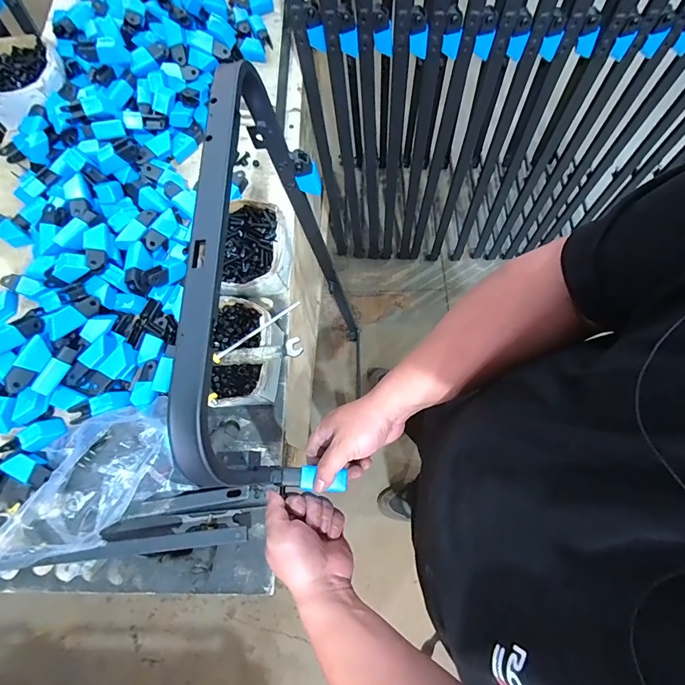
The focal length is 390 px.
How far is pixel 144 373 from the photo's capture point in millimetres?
621

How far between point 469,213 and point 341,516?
141.3 cm

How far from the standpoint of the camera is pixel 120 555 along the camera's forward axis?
541 millimetres

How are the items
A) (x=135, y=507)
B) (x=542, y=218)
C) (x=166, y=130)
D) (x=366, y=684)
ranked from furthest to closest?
(x=542, y=218) → (x=166, y=130) → (x=135, y=507) → (x=366, y=684)

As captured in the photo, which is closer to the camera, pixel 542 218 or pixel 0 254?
pixel 0 254

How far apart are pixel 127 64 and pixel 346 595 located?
3.281 feet

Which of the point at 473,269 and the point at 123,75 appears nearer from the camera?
the point at 123,75

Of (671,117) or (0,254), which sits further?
(671,117)

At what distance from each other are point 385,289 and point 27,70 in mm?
1147

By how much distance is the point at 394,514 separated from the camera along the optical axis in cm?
122.2

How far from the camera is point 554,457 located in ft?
0.85

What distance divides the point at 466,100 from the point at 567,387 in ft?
4.70

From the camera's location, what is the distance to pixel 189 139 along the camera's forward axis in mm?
782

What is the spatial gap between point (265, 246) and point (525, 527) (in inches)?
20.99

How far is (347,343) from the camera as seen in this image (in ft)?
4.65

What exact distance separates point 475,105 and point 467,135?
0.14 meters

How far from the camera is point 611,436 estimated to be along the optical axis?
8.54 inches

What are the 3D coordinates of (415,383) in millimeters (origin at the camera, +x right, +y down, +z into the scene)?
(79, 45, 419)

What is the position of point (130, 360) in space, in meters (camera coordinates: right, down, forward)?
(-0.335, 0.028, 0.611)

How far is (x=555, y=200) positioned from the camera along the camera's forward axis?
1.39 metres

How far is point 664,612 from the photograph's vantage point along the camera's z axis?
184 mm

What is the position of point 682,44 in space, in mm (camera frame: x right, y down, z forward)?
(642, -562, 730)

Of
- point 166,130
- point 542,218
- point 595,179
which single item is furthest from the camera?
point 542,218
